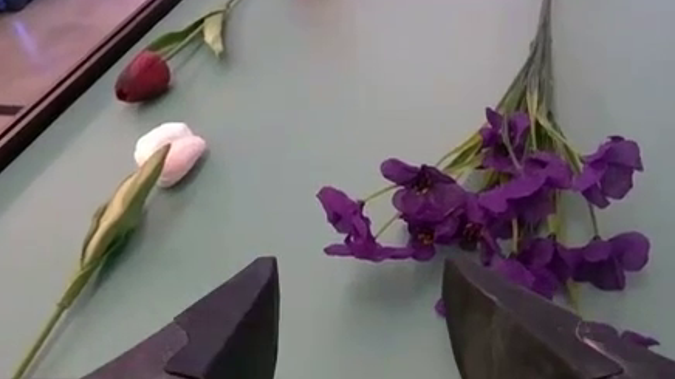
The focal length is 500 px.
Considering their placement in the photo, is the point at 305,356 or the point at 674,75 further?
the point at 674,75

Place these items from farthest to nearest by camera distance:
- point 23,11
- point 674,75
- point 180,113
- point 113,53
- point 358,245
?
point 23,11, point 113,53, point 180,113, point 674,75, point 358,245

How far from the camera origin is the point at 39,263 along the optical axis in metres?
0.27

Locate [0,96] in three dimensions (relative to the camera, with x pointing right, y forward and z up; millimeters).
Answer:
(-1546, 2217, 427)

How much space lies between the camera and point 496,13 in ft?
1.31

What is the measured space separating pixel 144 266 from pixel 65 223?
72mm

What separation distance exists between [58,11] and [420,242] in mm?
3275

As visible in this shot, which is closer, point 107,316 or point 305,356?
point 305,356

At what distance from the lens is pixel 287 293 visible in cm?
24.1

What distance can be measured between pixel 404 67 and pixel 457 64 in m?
0.04

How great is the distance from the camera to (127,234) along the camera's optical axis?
278 millimetres

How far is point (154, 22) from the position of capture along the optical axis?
475 mm

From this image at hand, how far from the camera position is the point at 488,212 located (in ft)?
0.69

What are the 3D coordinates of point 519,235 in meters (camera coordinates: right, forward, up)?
(0.077, 0.216, -0.020)

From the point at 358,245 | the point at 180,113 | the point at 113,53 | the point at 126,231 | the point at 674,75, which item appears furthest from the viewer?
the point at 113,53

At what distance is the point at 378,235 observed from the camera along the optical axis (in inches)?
10.19

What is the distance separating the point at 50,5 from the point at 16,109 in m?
1.17

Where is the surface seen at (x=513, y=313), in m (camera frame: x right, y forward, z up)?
(0.027, 0.077, -0.019)

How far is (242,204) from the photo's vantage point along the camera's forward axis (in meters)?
0.29

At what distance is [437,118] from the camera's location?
319 millimetres

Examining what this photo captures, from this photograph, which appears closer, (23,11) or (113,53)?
(113,53)

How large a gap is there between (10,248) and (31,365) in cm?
8.9

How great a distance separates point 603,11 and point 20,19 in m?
3.33
